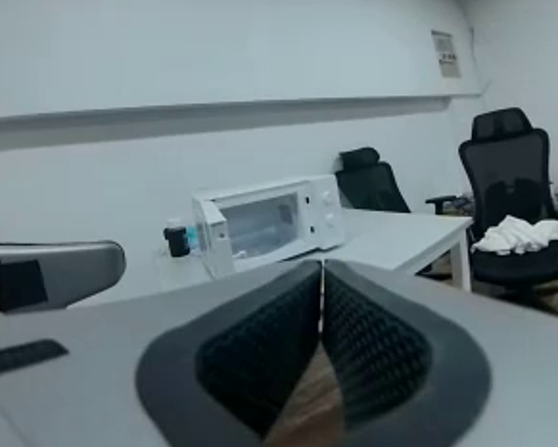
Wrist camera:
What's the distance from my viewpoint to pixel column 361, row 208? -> It's about 83.3 in away.
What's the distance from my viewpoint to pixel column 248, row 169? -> It's about 76.4 in away.
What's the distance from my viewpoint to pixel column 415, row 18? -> It's about 89.3 in away.
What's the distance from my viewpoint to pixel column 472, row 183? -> It's about 59.1 in away.
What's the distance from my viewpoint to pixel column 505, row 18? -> It's about 86.0 in away.
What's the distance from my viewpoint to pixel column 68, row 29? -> It's about 48.6 in away.
